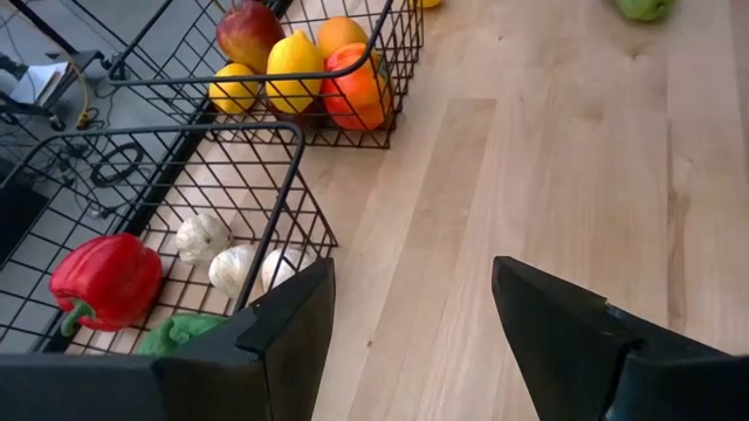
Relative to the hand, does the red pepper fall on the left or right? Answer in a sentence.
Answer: In the photo, the red pepper is found to the left of the gripper.
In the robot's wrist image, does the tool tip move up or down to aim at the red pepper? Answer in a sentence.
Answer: In image space, the end effector points at the red pepper after moving down.
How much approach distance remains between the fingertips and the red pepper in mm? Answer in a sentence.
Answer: For the fingertips to be even with the red pepper, the arm must advance 180 mm.
